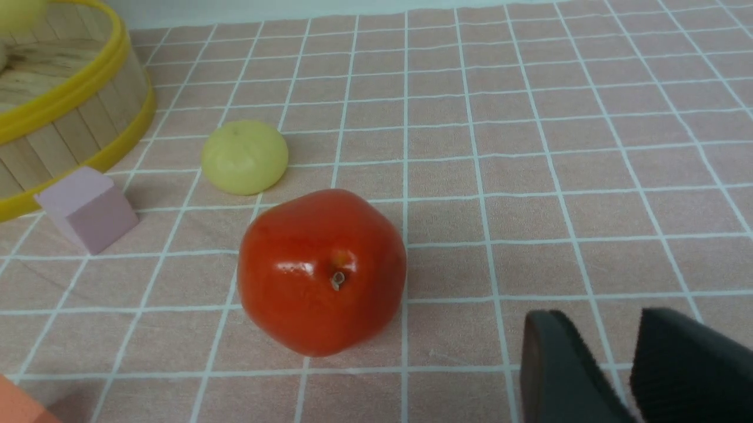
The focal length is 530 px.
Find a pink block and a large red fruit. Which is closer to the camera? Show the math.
Pink block: at (85, 204), depth ≈ 30.8 cm
Large red fruit: at (322, 248), depth ≈ 22.0 cm
Comparison: 22.0 < 30.8
Closer: large red fruit
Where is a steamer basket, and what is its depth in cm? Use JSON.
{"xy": [77, 93], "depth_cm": 35.3}
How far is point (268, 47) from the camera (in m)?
0.506
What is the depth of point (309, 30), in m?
0.524
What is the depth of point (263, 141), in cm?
34.6
